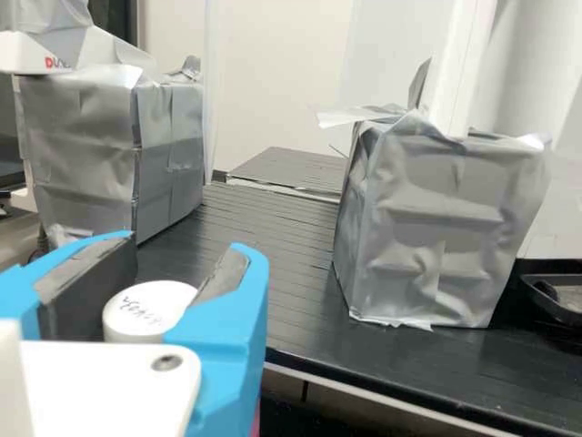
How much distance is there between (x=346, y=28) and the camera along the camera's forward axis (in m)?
0.945

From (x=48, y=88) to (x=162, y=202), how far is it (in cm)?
10.4

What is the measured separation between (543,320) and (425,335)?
0.269 ft

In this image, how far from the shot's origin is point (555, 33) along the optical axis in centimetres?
22.7

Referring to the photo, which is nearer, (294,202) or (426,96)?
(426,96)

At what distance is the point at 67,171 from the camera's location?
0.920ft

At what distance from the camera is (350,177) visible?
0.885ft

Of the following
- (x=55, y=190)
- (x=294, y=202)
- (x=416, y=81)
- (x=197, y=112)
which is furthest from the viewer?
(x=294, y=202)

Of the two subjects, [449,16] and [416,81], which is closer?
[449,16]

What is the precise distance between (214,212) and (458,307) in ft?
0.762

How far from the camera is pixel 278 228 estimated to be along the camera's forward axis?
360 millimetres

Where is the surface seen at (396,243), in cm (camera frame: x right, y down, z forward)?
(5.8, 1.4, 22.5)

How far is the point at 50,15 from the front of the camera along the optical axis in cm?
25.8

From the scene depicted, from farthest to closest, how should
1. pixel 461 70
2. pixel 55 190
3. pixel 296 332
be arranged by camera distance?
pixel 55 190 → pixel 296 332 → pixel 461 70

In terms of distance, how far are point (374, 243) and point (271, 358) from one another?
0.275 ft

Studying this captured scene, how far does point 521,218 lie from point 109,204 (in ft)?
0.859

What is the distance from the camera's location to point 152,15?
1090 millimetres

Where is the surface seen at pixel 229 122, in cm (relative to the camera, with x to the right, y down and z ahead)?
(-18.0, -26.5, 109.5)

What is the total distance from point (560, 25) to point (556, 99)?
0.041 metres

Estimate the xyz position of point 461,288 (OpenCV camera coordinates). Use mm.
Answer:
(99, 41, 236)

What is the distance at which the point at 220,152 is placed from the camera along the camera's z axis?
1.130m

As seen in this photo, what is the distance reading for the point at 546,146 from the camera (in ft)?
0.691

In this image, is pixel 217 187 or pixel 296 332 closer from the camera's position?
pixel 296 332
